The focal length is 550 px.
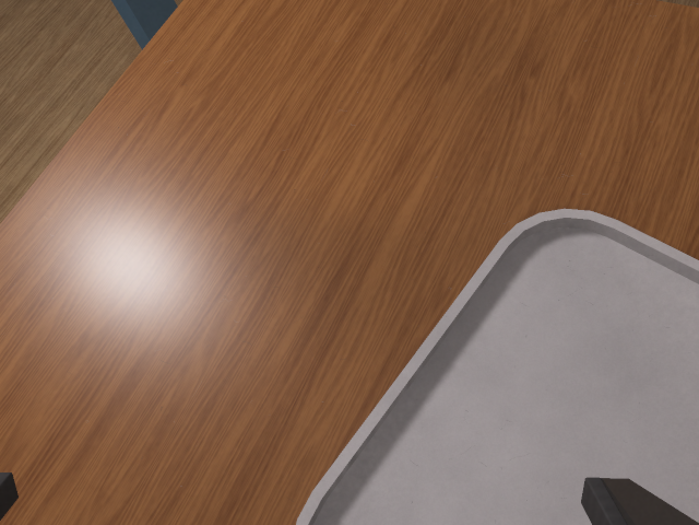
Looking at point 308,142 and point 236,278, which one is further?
point 308,142

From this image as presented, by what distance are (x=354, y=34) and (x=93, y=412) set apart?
0.343m

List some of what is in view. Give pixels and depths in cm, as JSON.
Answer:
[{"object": "tray", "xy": [536, 388], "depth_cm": 30.1}]

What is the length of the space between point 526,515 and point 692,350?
0.128 metres

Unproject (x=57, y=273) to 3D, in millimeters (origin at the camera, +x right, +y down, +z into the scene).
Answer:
(-208, 8, 390)

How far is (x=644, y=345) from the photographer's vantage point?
303 millimetres

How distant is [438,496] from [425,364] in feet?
0.229

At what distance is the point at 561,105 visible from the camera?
1.267 ft

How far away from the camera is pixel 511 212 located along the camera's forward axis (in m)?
0.355

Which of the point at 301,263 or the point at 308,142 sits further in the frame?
the point at 308,142

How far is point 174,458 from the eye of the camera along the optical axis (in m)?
0.319

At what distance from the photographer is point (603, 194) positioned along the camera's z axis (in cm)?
35.1

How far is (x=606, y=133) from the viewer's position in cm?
37.0

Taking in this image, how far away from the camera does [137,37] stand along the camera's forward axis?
1.430 m

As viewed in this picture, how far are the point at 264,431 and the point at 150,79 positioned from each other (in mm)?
316

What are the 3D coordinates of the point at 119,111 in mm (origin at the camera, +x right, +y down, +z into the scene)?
(-190, -125, 453)

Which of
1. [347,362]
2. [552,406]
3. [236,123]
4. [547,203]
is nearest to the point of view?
[552,406]

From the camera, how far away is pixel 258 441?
315 mm
